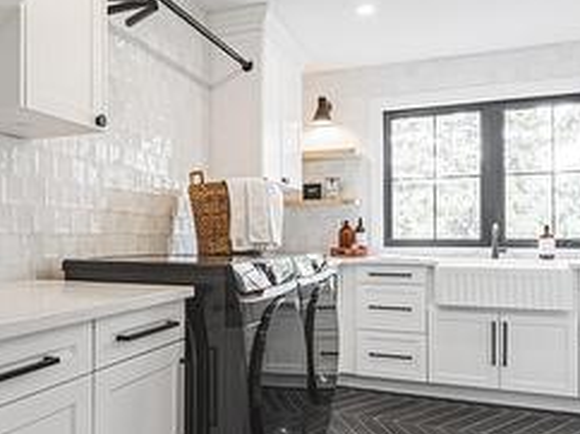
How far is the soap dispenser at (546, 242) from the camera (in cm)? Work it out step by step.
Edge pixels: (547, 224), (547, 260)
True size: about 25.4 cm
Size in the image = 260 - 224 = 36 px
Focal length: about 560 px
Distance = focal length * true size / size in the image = 560 * 25.4 / 36 = 395.1 cm
